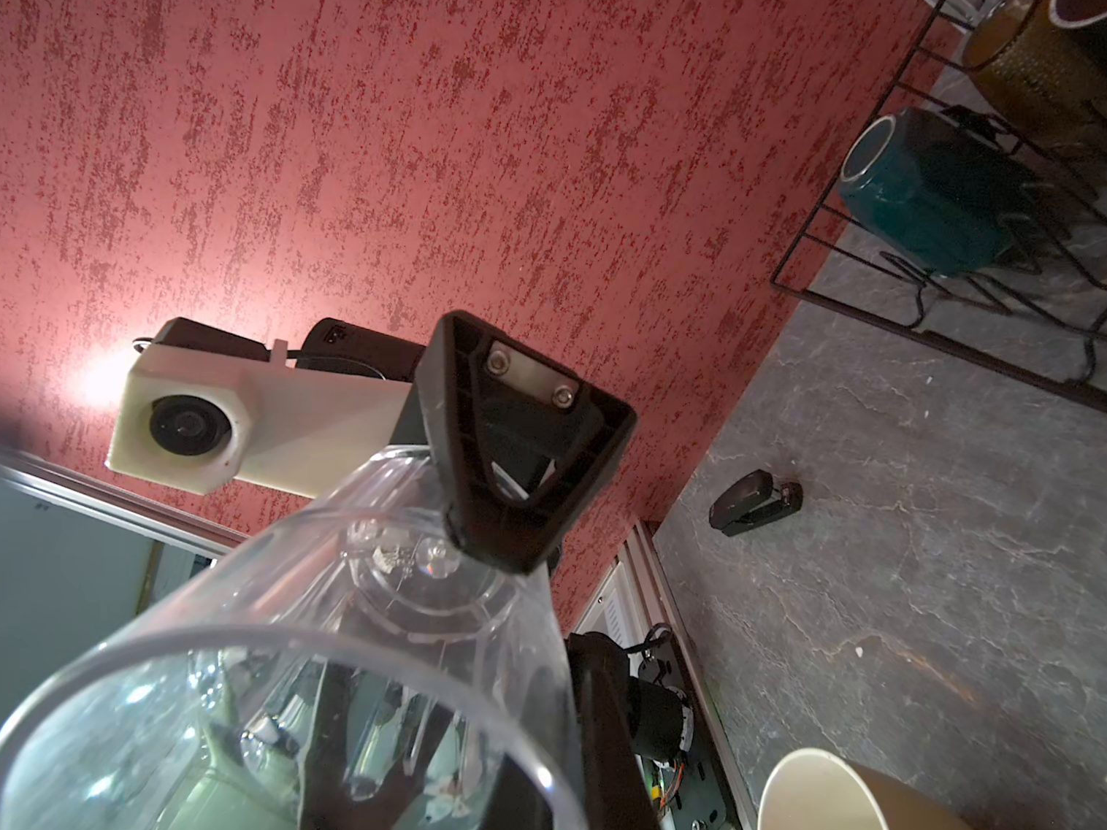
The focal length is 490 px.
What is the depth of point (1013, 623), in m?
0.291
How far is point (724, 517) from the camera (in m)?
0.534
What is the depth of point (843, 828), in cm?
27.8
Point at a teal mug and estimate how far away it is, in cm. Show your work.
Location: (927, 185)
Edge pixels: (858, 139), (1013, 244)
Span in pixels = √((1013 − 858)² + (244 − 139)²) = 187 px
True span ≈ 13.0 cm
Depth = focal length × true span ÷ span in pixels = 490 × 13.0 ÷ 187 = 34.1 cm
